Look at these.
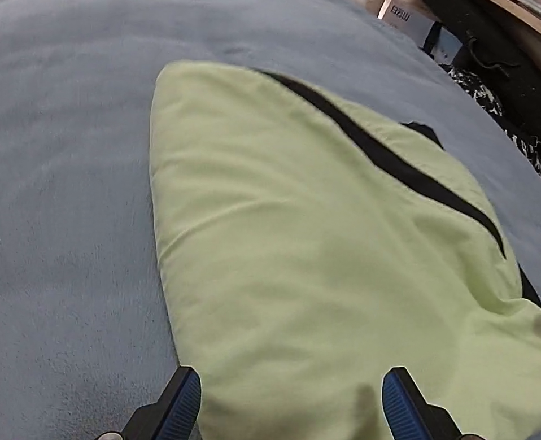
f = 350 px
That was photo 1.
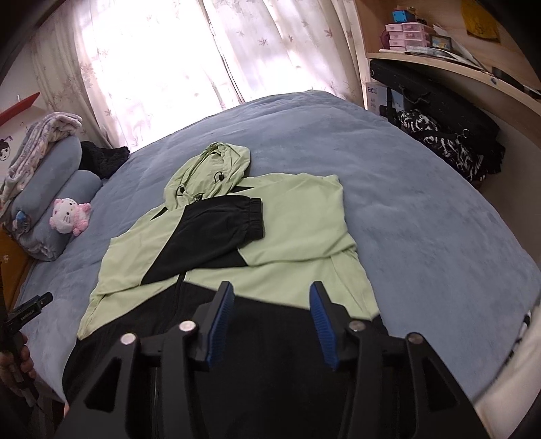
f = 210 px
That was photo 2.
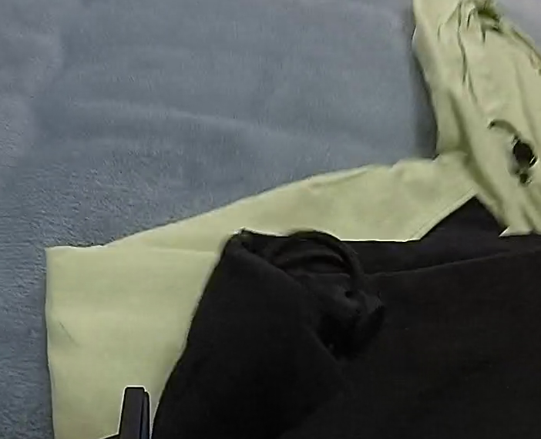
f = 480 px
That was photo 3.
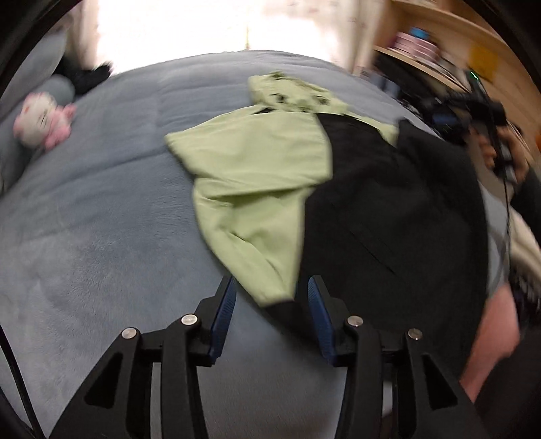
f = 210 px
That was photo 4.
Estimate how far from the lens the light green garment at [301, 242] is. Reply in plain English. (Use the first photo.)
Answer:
The depth is 6.3 in.
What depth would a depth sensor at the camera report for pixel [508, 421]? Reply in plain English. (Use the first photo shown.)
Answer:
Close to 5.1 in.
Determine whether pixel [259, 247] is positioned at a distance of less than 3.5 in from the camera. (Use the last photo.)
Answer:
no
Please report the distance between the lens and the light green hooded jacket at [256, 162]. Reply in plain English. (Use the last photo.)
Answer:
Around 10.7 in.
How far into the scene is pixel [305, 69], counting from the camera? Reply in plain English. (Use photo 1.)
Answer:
It's 16.2 in away.
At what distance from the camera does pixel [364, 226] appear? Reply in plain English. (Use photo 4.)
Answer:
8.7 in.
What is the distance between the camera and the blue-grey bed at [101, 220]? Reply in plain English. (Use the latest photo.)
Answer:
Estimated at 7.8 in.
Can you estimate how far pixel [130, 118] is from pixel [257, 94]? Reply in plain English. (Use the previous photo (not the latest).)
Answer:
Close to 2.9 in.
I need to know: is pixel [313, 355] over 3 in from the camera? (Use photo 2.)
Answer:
yes
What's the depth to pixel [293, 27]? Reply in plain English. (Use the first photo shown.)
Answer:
Approximately 20.1 in.
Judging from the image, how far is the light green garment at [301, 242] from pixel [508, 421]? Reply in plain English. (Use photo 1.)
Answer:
About 5.8 in apart.
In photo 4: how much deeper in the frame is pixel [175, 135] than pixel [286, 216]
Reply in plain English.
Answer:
Pixel [175, 135] sits 3.2 in further back.
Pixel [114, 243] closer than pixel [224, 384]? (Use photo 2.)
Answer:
no
